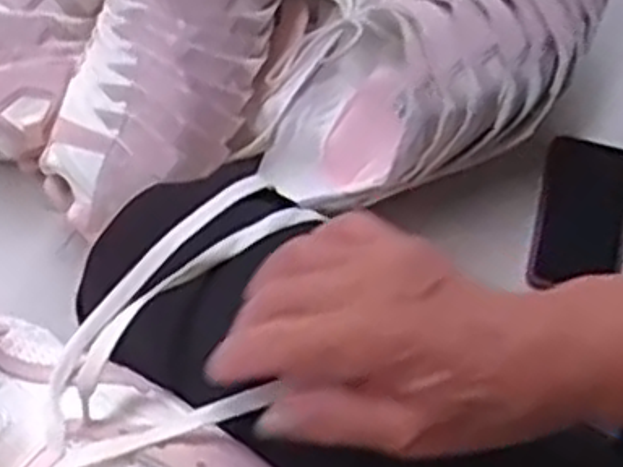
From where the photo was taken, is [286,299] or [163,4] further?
[163,4]

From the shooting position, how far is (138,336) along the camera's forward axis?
44.2cm

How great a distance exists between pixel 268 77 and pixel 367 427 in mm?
636

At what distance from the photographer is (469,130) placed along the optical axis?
0.874 meters

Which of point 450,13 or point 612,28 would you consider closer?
point 450,13

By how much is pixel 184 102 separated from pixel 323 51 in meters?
0.145

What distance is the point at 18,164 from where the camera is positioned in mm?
942

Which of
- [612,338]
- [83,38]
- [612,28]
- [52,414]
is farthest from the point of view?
[612,28]

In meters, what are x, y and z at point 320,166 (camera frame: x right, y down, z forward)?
(0.008, -0.063, 0.934)

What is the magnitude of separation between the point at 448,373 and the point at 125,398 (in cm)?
14.4

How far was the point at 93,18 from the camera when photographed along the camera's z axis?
0.943 meters

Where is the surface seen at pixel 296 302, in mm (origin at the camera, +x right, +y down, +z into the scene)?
(-6, 25, 370)

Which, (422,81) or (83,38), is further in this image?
(83,38)

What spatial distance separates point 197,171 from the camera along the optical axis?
0.871m

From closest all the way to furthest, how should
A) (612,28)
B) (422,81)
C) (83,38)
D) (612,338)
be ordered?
(612,338), (422,81), (83,38), (612,28)

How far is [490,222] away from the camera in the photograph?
1.030 m

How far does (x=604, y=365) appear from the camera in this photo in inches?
13.61

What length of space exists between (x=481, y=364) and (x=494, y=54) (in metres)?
0.573

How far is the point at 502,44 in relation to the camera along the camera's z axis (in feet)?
2.882

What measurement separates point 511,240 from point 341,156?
0.717ft

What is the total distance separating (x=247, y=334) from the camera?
0.370 m

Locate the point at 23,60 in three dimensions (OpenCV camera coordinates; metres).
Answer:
(-0.261, -0.157, 0.882)

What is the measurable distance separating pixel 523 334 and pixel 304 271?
85 mm
